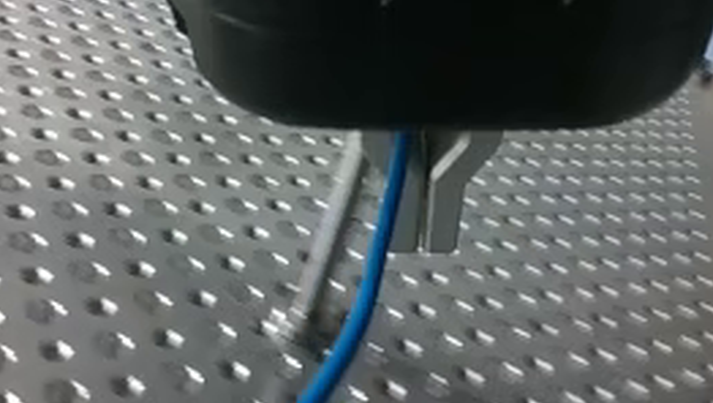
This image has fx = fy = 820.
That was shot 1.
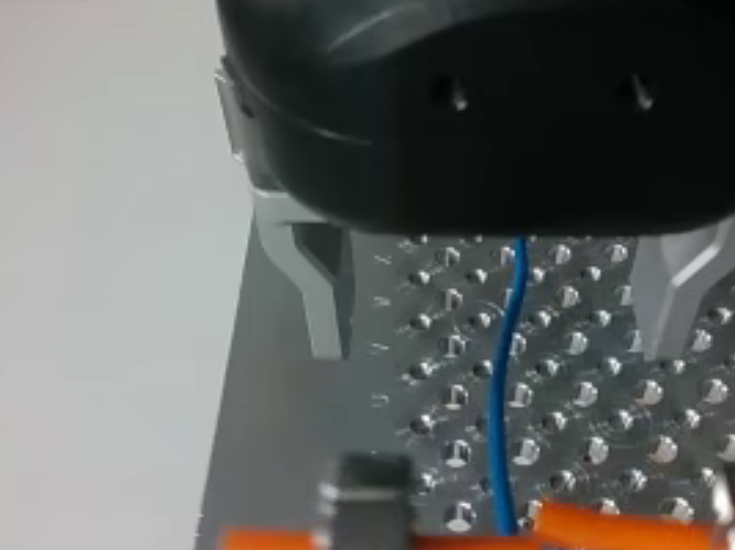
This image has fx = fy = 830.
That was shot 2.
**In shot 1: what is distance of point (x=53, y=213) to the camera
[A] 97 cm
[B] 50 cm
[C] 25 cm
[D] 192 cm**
C

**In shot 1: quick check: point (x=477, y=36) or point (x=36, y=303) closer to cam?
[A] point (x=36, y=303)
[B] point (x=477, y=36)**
B

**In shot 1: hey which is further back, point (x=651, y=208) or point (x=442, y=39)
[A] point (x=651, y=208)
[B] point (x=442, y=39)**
A

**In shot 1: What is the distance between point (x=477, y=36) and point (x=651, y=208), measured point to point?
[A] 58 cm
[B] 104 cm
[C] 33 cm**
C

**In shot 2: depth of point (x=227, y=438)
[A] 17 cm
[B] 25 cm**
B

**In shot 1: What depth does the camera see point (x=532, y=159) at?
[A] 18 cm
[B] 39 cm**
B

